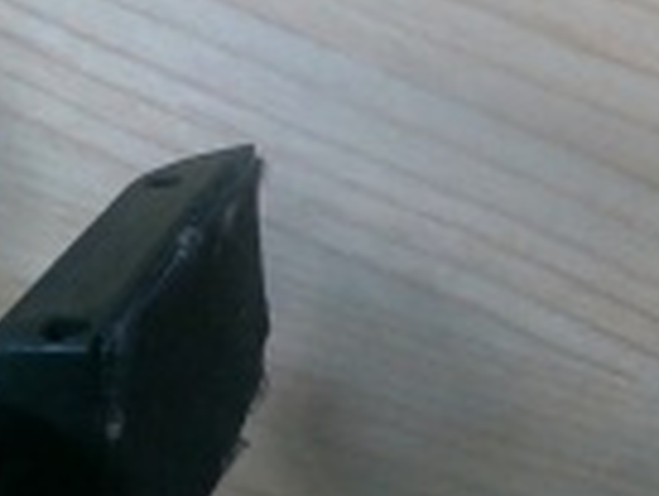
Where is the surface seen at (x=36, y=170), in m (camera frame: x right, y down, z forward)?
(-0.034, -0.009, 0.130)

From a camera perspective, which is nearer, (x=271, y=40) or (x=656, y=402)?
(x=656, y=402)

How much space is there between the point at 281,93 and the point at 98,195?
0.97 inches

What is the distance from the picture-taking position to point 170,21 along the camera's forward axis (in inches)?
5.39

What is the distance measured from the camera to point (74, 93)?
13.4 centimetres

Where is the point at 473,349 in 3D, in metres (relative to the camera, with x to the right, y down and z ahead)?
(0.016, 0.011, 0.116)

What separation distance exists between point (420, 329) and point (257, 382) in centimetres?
1.9

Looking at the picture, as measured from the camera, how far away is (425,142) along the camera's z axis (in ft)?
0.42

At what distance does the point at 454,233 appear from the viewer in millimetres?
122

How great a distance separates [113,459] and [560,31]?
85mm

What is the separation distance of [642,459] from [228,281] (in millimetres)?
50

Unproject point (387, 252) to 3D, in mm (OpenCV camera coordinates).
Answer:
(7, 0, 122)

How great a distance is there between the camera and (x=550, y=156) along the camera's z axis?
12.4 cm

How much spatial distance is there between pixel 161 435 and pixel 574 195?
65 millimetres

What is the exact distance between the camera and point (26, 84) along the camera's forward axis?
0.14 m

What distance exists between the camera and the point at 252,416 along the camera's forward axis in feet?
0.38

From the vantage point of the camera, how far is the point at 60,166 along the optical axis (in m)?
0.13

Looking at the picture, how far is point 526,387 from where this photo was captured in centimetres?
11.4
